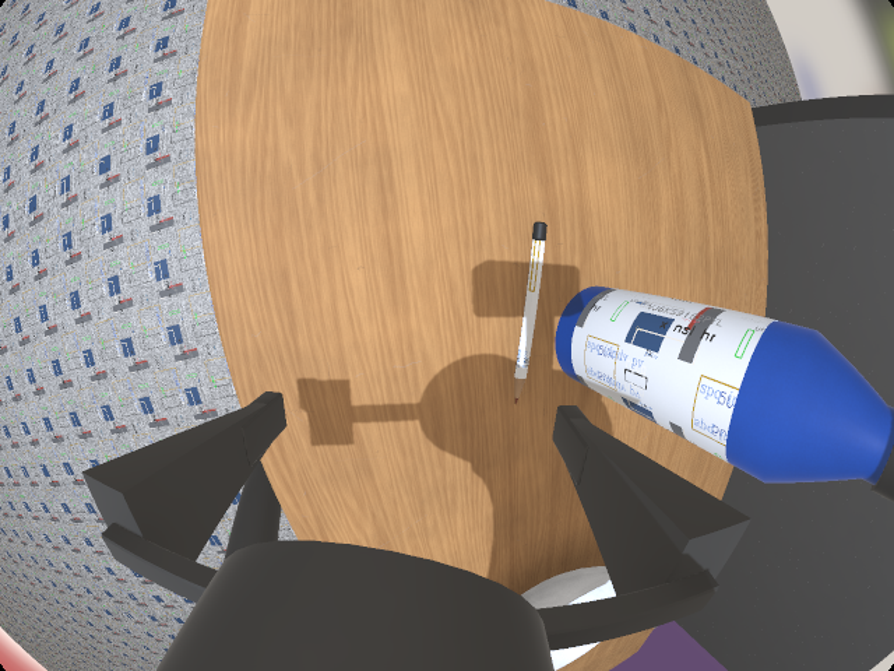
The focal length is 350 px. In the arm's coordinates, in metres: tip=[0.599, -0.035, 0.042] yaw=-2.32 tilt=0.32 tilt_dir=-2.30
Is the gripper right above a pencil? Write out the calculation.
Pencil: at (530, 306)
Where the gripper would land: (396, 383)
Error right in the picture ≈ 0.066 m
Error up in the picture ≈ 0.037 m
Picture right, in the arm's axes = (cos(yaw), sin(yaw)) = (cos(-2.32), sin(-2.32)) = (-0.681, -0.732)
Picture up, in the arm's axes = (-sin(yaw), cos(yaw)) = (0.732, -0.681)
Move = error right · picture right + error up · picture up = 0.066 · (-0.681, -0.732) + 0.037 · (0.732, -0.681) = (-0.018, -0.074) m
Target = tip + move = (0.599, -0.035) + (-0.018, -0.074) = (0.581, -0.109) m
Distance to move = √((-0.018)² + (-0.074)²) = 0.076 m
Lined up (within 0.02 m)? 0.076 ≥ 0.02, so no
